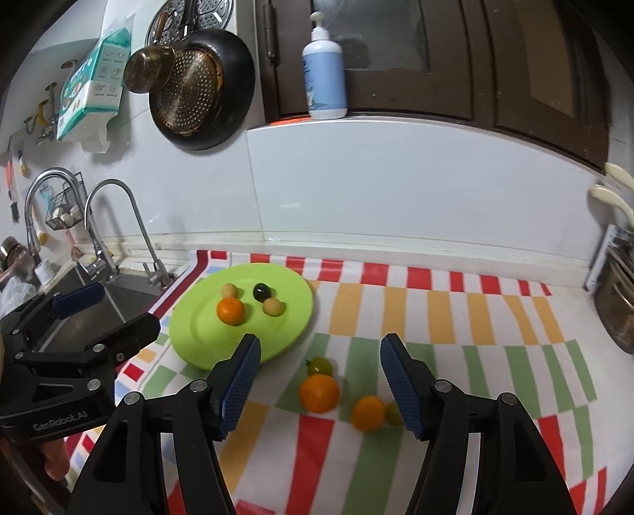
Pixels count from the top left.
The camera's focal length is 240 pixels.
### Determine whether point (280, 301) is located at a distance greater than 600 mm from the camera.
No

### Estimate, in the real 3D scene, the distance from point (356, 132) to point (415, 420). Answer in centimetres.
Roughly 34.4 cm in a straight line.

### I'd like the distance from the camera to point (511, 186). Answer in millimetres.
It's roughly 280 mm from the lens.

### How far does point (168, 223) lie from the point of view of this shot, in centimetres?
Approximately 47.8 cm.

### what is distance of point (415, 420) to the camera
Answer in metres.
Somewhere near 0.062 m.

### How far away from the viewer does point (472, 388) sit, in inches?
It's roughly 8.5 in from the lens.

